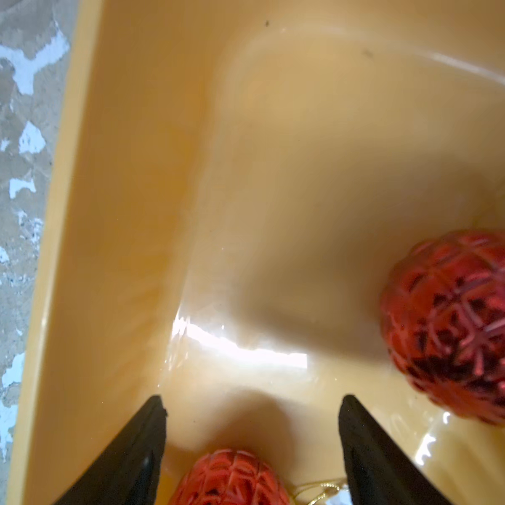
(1) Estimate the position of the faceted red ornament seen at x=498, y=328 with respect to the gripper's fingertips: three numbers x, y, z in inches, camera axes x forward, y right, z up.
Solution: (-1.0, 2.4, 1.3)
